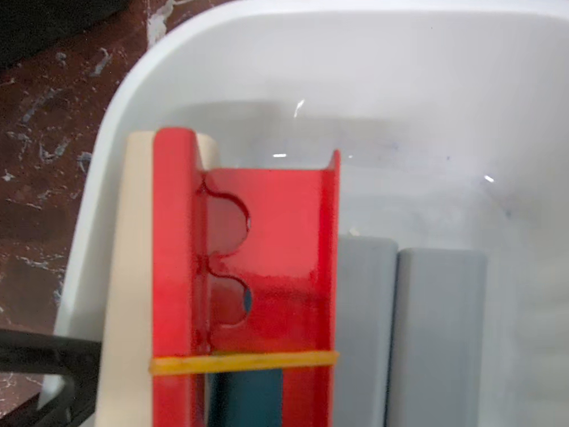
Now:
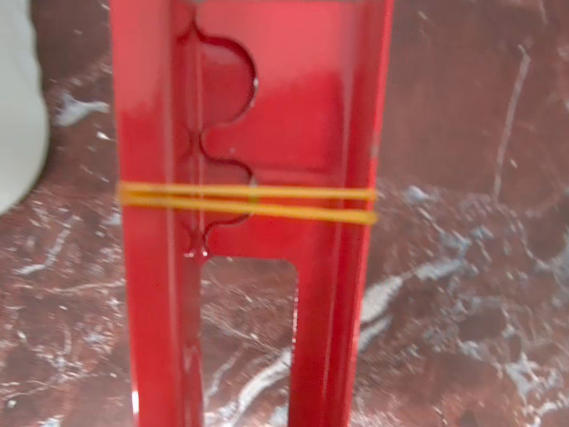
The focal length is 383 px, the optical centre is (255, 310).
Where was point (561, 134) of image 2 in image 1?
out of view
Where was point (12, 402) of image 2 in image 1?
out of view
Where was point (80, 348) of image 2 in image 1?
out of view
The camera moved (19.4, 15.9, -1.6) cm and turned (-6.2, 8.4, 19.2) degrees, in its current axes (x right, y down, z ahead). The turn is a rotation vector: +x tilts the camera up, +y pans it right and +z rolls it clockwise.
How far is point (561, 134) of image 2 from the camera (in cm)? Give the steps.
Match in image 1: out of view, so can't triangulate
Estimated depth ≈ 16.8 cm
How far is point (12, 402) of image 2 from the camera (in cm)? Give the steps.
Match in image 1: out of view, so can't triangulate
Estimated depth ≈ 18.4 cm
